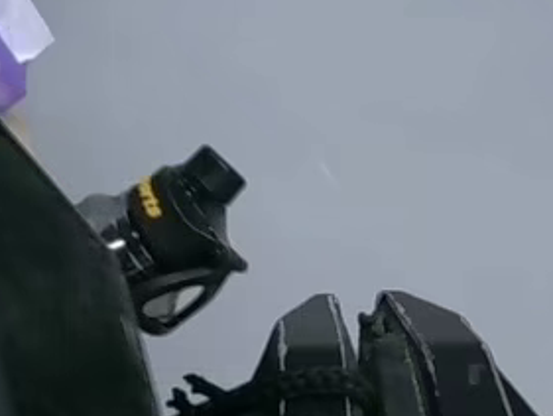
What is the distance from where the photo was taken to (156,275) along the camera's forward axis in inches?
17.73

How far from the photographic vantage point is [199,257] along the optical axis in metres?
0.451

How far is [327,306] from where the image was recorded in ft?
0.301

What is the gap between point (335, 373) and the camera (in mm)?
74

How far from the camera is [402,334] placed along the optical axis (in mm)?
84

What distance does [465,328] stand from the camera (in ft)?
0.273

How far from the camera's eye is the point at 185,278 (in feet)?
1.494

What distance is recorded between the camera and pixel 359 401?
0.235 feet

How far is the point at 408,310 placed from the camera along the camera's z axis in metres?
0.087
